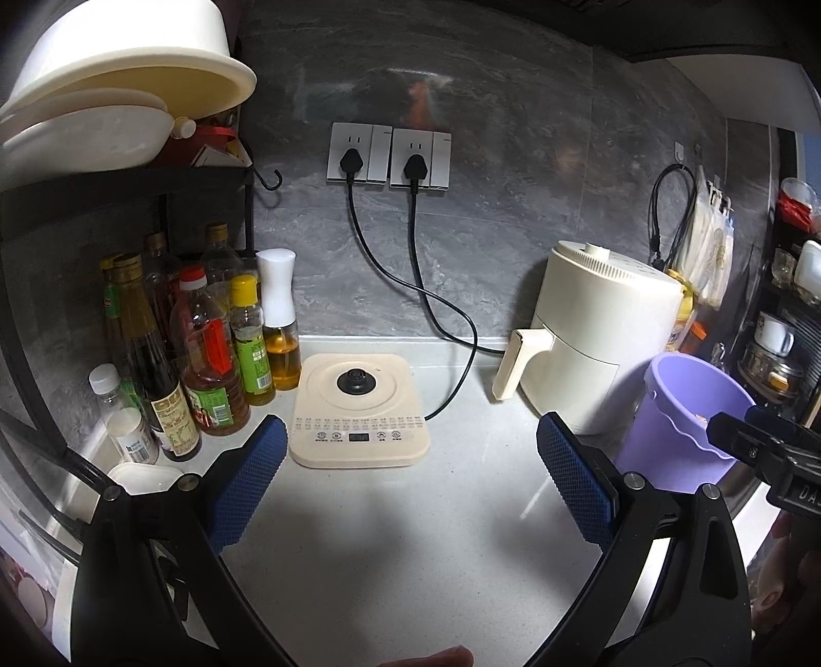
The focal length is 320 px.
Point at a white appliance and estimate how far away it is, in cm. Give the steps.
Pixel: (357, 413)
Edges: (294, 410), (421, 410)
Size in pixels = 421 − 294 = 127 px
True size ≈ 16.8 cm
Distance = focal length × true size / size in pixels = 320 × 16.8 / 127 = 42.3 cm
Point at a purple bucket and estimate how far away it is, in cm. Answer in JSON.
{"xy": [665, 445], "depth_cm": 24.3}
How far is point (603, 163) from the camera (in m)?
0.45
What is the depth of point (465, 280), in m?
0.52
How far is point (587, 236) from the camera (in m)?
0.51
